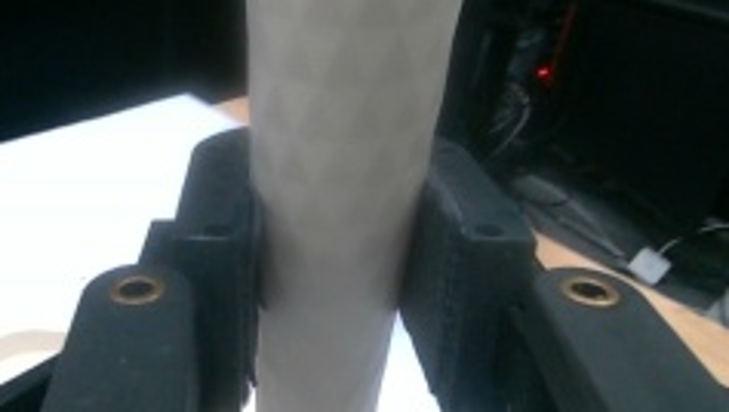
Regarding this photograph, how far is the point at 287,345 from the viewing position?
0.316 ft

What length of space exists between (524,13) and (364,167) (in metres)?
1.95

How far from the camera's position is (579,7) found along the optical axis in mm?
1916

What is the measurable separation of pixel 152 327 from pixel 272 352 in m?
0.04

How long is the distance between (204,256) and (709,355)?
18.60 inches

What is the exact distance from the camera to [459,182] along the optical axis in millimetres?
90

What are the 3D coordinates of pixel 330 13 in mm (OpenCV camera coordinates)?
(-4, -20, 68)

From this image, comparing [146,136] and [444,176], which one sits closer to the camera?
[444,176]

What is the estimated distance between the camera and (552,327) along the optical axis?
0.07m

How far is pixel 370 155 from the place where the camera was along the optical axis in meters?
0.08

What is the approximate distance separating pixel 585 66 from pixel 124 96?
1.27 metres

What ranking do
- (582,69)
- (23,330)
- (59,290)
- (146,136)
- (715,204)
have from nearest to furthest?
(23,330) → (59,290) → (146,136) → (715,204) → (582,69)

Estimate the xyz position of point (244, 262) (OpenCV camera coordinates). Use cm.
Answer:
(-1.4, 0.7, 7.7)

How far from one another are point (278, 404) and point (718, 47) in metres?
1.74

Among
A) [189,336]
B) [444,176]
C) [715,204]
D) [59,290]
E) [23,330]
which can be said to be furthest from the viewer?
[715,204]

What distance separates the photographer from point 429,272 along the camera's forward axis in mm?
87

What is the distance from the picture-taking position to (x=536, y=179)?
2087 millimetres

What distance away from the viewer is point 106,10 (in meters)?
1.24

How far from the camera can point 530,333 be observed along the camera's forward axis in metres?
0.07

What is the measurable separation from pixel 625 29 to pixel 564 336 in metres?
1.91

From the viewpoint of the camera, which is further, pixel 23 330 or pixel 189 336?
pixel 23 330

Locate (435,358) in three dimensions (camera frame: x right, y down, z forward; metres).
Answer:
(0.008, 0.019, 0.086)

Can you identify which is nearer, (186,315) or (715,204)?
(186,315)
